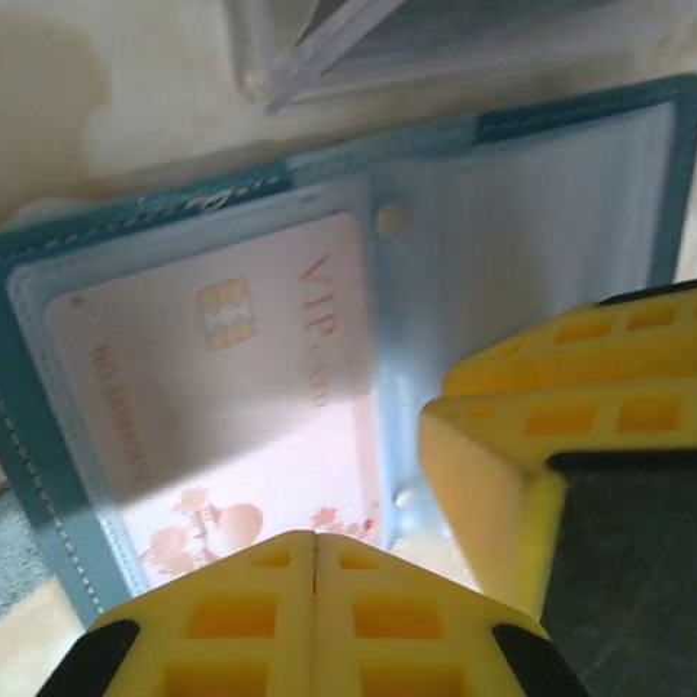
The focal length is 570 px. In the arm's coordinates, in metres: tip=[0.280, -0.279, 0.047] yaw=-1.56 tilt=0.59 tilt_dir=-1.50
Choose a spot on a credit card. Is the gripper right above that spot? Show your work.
Credit card: at (235, 394)
Where the gripper would land: (250, 488)
Offset right in the picture ≈ -0.002 m
Offset up in the picture ≈ 0.021 m
Picture right, in the arm's axes = (cos(yaw), sin(yaw)) = (cos(-1.56), sin(-1.56)) = (0.011, -1.000)
Picture up, in the arm's axes = (-sin(yaw), cos(yaw)) = (1.000, 0.011)
Move = offset right × picture right + offset up × picture up = -0.002 × (0.011, -1.000) + 0.021 × (1.000, 0.011) = (0.021, 0.002) m
Target = tip + move = (0.280, -0.279) + (0.021, 0.002) = (0.301, -0.277) m
Distance to move = √(0.021² + 0.002²) = 0.021 m
Lined up (within 0.02 m)? 0.021 ≥ 0.02, so no
